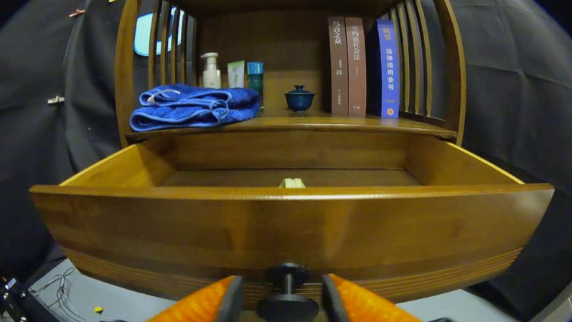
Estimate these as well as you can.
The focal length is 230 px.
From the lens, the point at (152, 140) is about 14.2 inches away.
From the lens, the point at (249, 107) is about 16.2 inches away.
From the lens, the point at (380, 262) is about 5.2 inches away.
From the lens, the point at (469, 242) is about 5.0 inches away.
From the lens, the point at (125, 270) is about 5.5 inches away.
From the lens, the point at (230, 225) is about 4.9 inches away.
